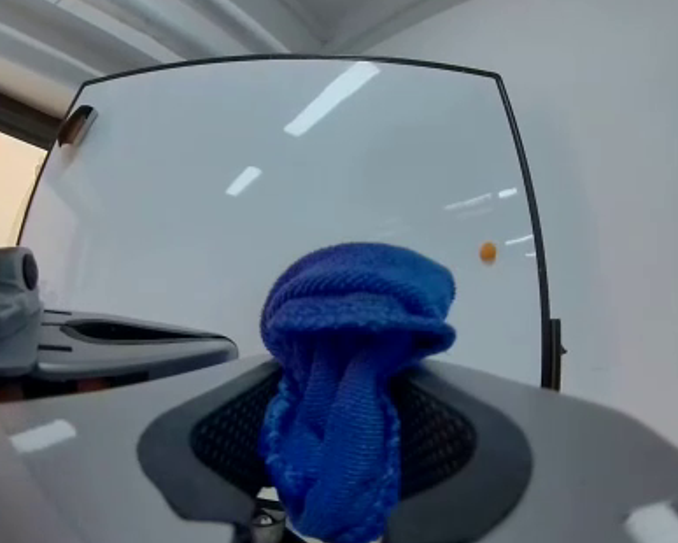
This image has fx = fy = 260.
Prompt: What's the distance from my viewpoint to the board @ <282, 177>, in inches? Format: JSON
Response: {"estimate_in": 17.5}

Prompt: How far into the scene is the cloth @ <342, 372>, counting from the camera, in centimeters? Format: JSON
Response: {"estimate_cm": 8.4}

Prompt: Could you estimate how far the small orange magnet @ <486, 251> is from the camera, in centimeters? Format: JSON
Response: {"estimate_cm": 43.0}

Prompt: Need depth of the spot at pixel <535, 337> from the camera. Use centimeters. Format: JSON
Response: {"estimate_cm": 40.8}

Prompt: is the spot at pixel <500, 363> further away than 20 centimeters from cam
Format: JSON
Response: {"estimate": true}

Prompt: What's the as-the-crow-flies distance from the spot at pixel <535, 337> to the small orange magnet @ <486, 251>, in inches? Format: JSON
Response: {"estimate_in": 6.9}

